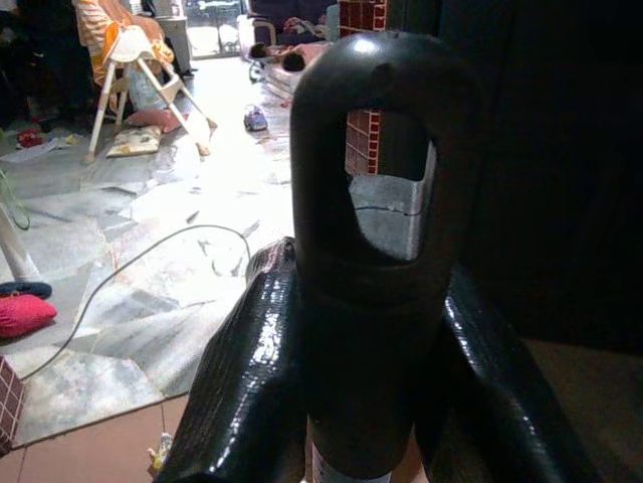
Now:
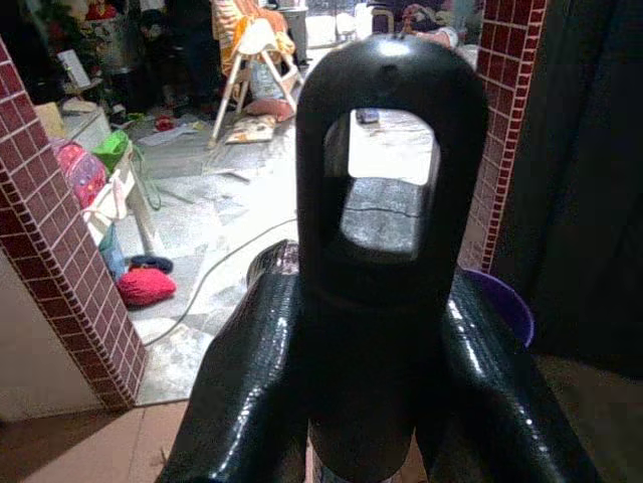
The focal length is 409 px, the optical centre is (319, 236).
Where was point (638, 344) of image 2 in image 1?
[495, 302]
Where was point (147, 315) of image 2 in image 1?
[22, 346]
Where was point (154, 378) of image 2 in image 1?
[36, 413]
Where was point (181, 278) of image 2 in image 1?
[63, 301]
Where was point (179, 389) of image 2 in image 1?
[68, 419]
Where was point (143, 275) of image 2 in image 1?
[14, 303]
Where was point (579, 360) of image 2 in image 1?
hidden
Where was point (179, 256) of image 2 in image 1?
[59, 278]
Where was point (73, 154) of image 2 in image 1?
out of view
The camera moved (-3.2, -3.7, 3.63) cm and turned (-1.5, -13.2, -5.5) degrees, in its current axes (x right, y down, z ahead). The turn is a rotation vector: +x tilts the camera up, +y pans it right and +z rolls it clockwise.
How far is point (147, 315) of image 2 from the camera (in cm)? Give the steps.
Same point in image 1: (22, 346)
Lens distortion: small
With the camera's turn undone = (22, 346) rotated by (1.5, 13.2, 5.5) degrees = (141, 301)
Shift in y = 301 − 315 = -14 px
Pixels from centre = 301 − 236 = 65 px
Depth = (focal length × move down − pixels from centre × move ahead) / shift = (409 × (-3.7) − 65 × 3.63) / (-14) = (-1513.3 − 235.95) / (-14) = -1749.25 / (-14) = 124.9 cm
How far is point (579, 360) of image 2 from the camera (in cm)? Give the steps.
Same point in image 1: hidden, so can't triangulate
Estimated depth ≈ 98.0 cm
